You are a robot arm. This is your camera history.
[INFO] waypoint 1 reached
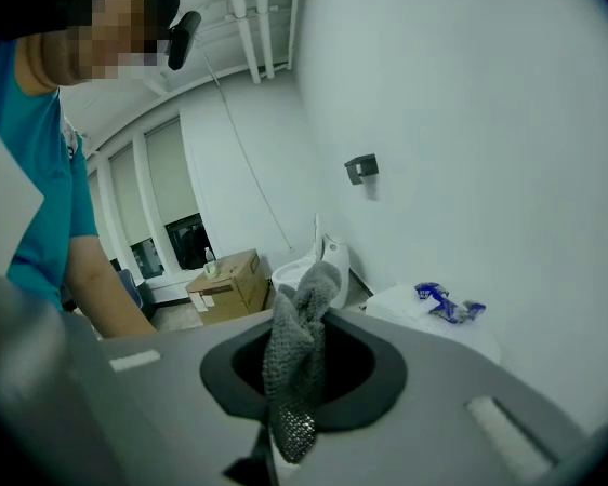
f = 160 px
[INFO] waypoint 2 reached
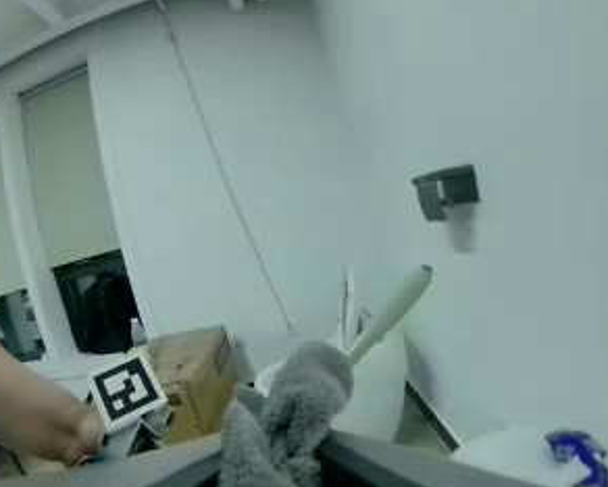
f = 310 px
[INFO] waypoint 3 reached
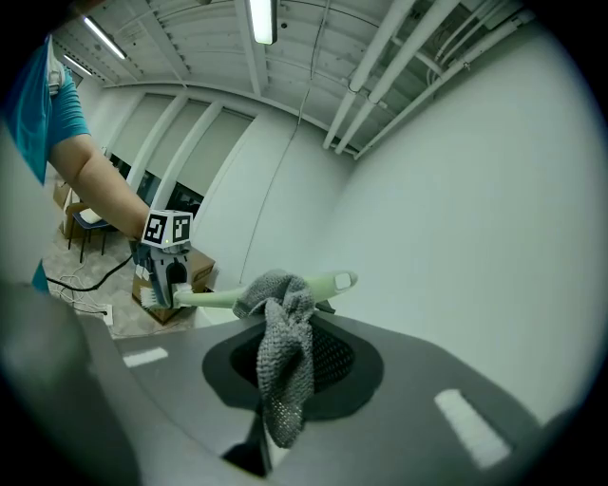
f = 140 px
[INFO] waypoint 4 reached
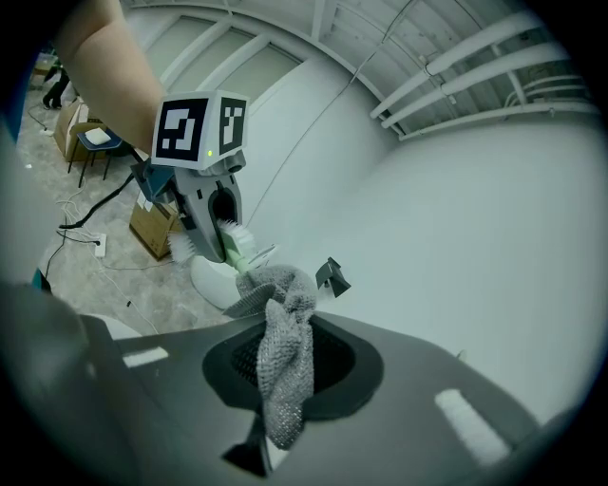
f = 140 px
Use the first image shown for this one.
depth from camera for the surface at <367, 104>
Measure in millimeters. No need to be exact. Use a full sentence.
The surface at <367, 104> is at a depth of 568 millimeters.

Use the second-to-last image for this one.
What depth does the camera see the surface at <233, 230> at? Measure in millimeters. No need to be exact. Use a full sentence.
Seen from the camera, the surface at <233, 230> lies at a depth of 1704 millimeters.

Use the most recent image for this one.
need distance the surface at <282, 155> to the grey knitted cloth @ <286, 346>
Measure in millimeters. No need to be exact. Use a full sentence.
The 3D distance between the surface at <282, 155> and the grey knitted cloth @ <286, 346> comes to 1744 millimeters.

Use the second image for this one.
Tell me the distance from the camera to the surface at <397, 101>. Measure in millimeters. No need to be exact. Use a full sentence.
The distance from the camera to the surface at <397, 101> is 1117 millimeters.

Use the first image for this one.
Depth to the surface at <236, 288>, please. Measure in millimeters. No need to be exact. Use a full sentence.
The z-distance from the camera to the surface at <236, 288> is 1186 millimeters.

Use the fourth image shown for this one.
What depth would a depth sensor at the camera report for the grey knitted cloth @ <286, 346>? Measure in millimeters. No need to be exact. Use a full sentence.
The grey knitted cloth @ <286, 346> has a depth from the camera of 65 millimeters.

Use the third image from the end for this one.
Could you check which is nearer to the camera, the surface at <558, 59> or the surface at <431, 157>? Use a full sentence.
Of the surface at <431, 157> and the surface at <558, 59>, the one nearer the lens is the surface at <558, 59>.

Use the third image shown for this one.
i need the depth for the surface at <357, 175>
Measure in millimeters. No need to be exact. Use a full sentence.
The camera sees the surface at <357, 175> at a depth of 1429 millimeters.

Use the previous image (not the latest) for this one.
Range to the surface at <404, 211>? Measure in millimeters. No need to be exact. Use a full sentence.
Judging by eye, the surface at <404, 211> is 533 millimeters from the camera.

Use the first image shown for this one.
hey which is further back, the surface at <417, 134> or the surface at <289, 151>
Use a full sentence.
Of the surface at <417, 134> and the surface at <289, 151>, the camera is farther from the surface at <289, 151>.

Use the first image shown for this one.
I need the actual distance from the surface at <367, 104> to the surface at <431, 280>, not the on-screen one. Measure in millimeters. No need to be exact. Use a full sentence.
A straight line from the surface at <367, 104> to the surface at <431, 280> would be 834 millimeters long.

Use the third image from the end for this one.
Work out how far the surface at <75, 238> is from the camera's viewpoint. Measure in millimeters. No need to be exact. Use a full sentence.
Seen from the camera, the surface at <75, 238> lies at a depth of 2000 millimeters.

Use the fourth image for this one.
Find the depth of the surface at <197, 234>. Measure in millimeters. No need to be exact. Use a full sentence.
The surface at <197, 234> has a depth from the camera of 137 millimeters.

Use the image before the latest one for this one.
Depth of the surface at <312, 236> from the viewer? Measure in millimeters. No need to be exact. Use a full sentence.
The surface at <312, 236> lies at roughly 1797 millimeters from the camera.

